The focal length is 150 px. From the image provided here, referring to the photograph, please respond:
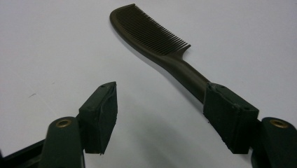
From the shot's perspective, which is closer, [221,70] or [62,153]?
[62,153]

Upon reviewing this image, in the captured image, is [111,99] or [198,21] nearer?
[111,99]

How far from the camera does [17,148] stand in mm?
113

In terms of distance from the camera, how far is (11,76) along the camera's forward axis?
0.464 ft

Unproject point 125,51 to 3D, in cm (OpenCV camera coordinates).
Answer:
(-2.6, -3.6, 16.8)

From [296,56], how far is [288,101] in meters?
0.076

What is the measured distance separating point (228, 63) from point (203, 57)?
0.029 m

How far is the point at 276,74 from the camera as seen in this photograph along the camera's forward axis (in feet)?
0.564

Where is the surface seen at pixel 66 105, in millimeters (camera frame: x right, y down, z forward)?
(-71, 19, 132)

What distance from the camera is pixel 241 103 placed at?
0.072 metres

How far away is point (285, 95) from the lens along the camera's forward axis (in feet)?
0.520

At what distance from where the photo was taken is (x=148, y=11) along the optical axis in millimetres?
205

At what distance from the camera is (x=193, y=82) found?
141 mm

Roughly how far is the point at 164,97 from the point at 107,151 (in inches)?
2.63

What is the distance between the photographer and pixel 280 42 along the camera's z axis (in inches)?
7.87

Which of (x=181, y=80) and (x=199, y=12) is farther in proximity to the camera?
(x=199, y=12)

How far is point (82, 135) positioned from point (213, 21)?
215mm

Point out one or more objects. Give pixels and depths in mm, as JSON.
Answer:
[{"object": "comb", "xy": [154, 38], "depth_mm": 173}]
